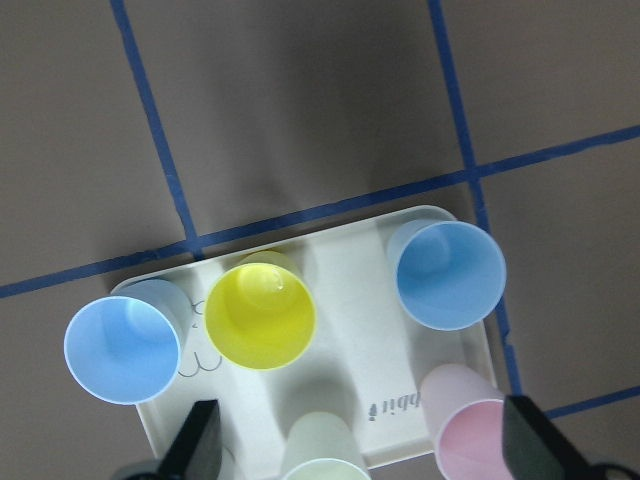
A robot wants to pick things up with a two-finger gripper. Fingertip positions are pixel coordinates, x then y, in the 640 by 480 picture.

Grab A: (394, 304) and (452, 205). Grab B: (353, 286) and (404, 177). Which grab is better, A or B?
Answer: A

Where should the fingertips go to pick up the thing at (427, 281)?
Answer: [[394, 308], [471, 215]]

